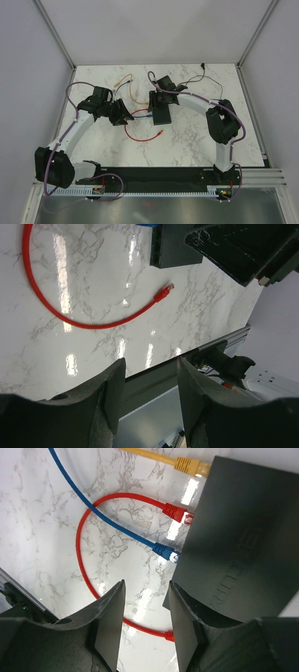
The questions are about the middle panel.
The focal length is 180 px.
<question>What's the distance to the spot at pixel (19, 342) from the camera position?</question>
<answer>21.7 cm.</answer>
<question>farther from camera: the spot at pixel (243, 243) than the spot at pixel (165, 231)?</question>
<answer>no</answer>
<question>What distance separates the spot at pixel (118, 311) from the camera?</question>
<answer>It's 29.0 cm away.</answer>
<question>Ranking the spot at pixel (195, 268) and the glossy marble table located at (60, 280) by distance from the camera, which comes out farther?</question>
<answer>That's the spot at pixel (195, 268).</answer>
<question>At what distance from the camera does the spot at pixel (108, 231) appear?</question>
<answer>About 22.0 cm.</answer>
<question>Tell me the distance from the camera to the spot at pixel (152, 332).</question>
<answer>I'd estimate 37.3 cm.</answer>
